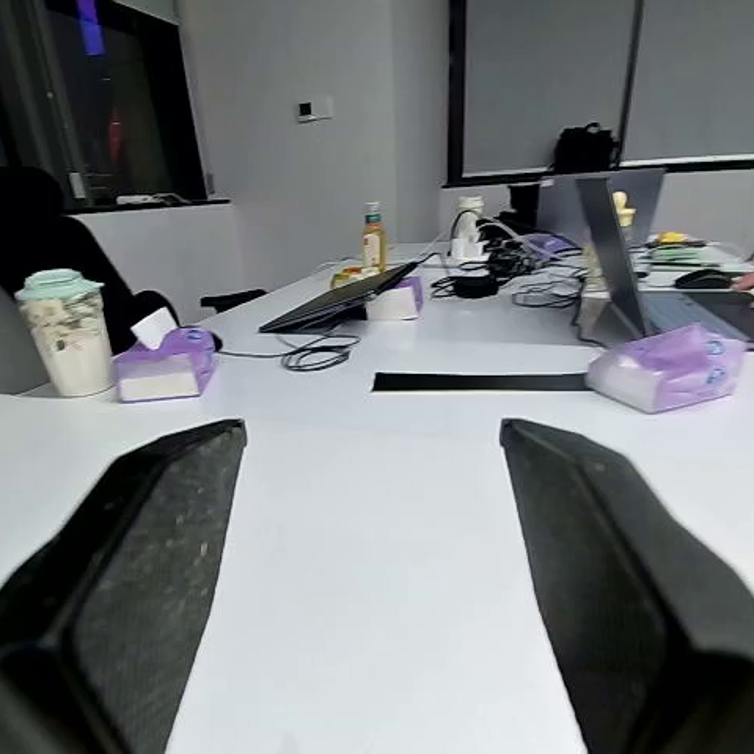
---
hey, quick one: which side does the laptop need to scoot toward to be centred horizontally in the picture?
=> Left
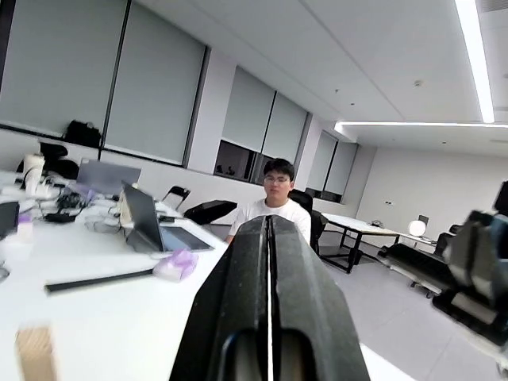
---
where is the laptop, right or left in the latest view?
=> Left
